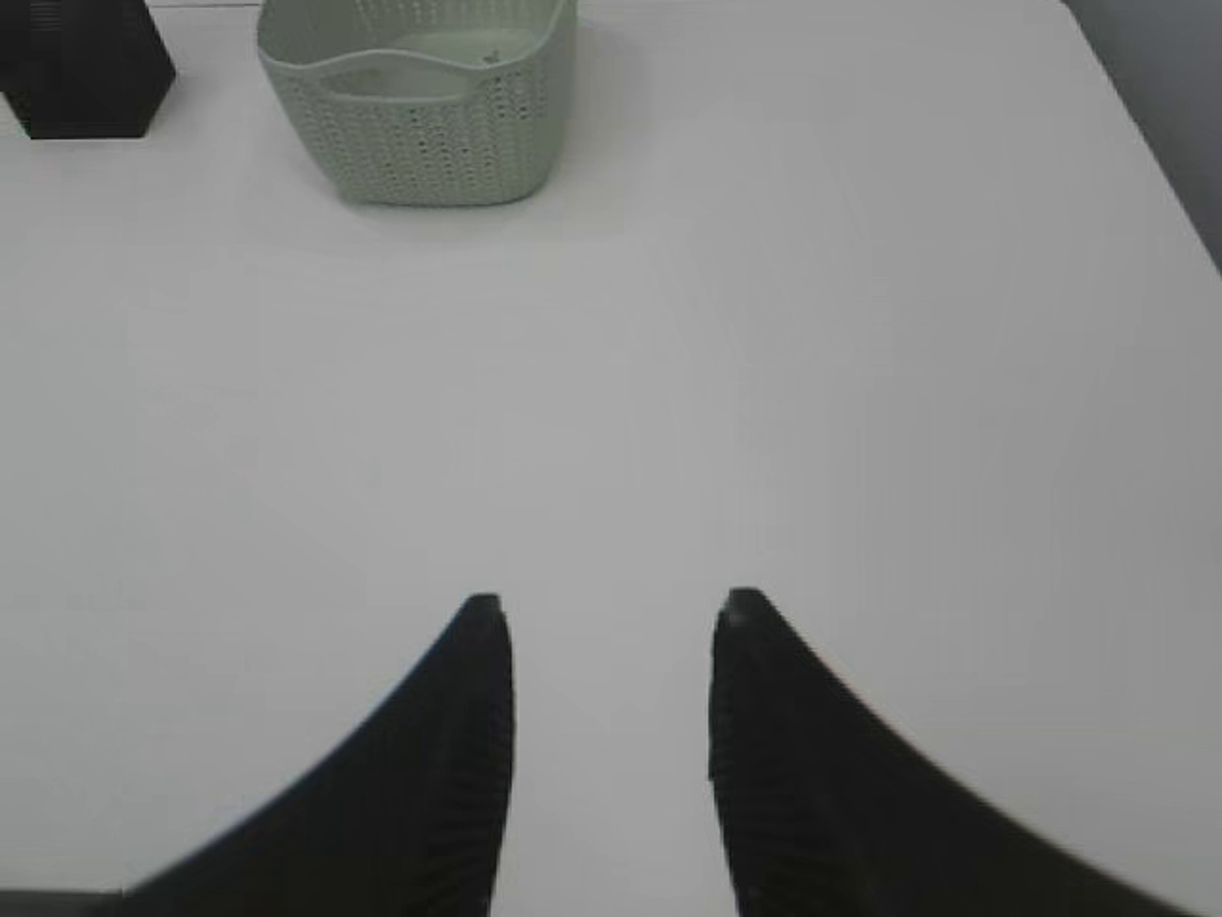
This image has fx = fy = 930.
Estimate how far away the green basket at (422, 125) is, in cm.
46.8
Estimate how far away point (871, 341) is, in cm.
44.8
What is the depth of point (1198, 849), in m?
0.31
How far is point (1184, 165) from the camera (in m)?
0.57
